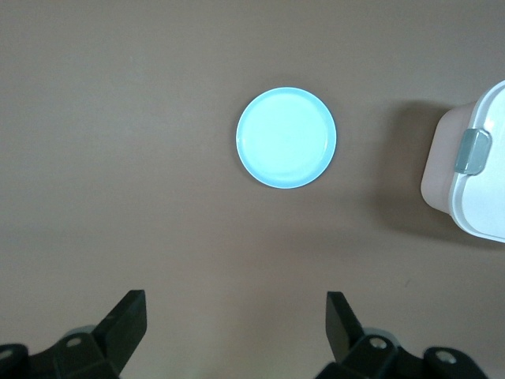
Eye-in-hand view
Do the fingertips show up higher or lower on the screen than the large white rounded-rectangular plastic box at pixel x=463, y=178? In the photo, the fingertips appear lower than the large white rounded-rectangular plastic box at pixel x=463, y=178.
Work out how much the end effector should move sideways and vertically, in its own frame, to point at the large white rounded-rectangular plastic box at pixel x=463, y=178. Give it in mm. The gripper should go 316 mm right and 59 mm up.
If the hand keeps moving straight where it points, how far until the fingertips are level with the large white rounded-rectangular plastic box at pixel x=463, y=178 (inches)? Around 11 in to go.
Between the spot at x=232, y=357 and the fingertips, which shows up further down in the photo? The spot at x=232, y=357 is further down in the photo.
